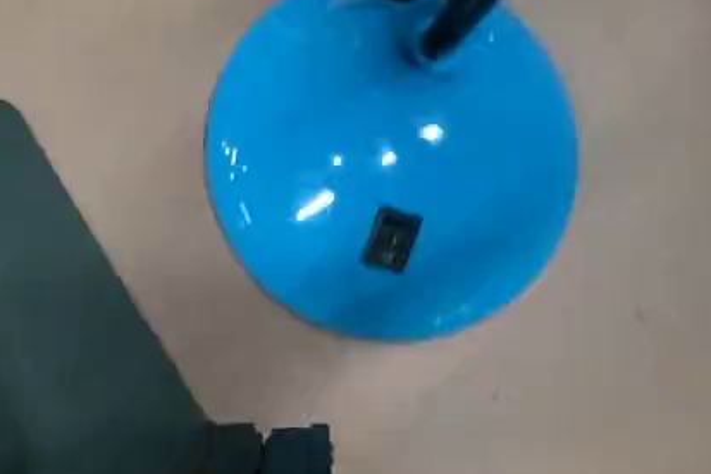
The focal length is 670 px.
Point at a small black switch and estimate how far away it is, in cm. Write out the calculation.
Position in the image: (391, 240)
Edges: (382, 268), (400, 213)
Size in the image = sqrt((400 - 382)^2 + (268 - 213)^2) = 58 px
Actual size: about 1.9 cm
Distance = focal length * actual size / size in the image = 670 * 1.9 / 58 = 21.9 cm
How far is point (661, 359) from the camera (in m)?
0.259
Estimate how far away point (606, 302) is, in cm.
25.8
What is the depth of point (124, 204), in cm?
24.1
